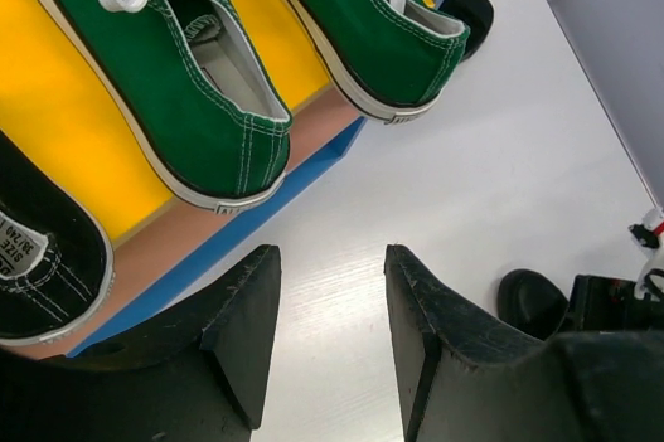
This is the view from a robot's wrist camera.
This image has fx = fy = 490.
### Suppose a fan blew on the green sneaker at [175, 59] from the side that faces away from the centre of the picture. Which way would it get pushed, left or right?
right

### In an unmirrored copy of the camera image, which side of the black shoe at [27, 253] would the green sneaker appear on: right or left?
right

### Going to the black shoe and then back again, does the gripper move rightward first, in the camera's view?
no

